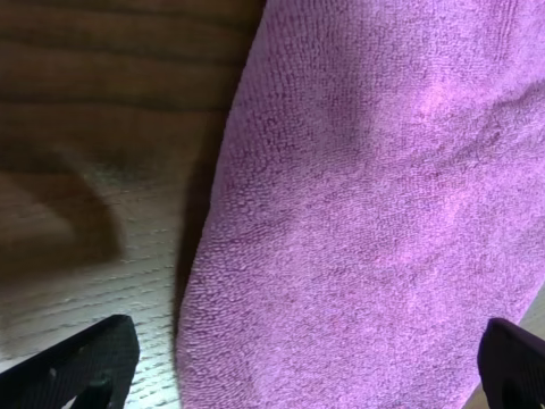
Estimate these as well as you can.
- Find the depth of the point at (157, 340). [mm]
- Maybe 128 mm.
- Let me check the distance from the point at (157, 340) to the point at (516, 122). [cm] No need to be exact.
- Somewhere around 18 cm.
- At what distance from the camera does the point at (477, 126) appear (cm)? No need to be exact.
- Its depth is about 16 cm.
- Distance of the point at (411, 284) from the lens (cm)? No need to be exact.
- About 16 cm from the camera.
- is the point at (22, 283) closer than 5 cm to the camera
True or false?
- false
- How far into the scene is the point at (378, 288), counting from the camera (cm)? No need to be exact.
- Somewhere near 16 cm.
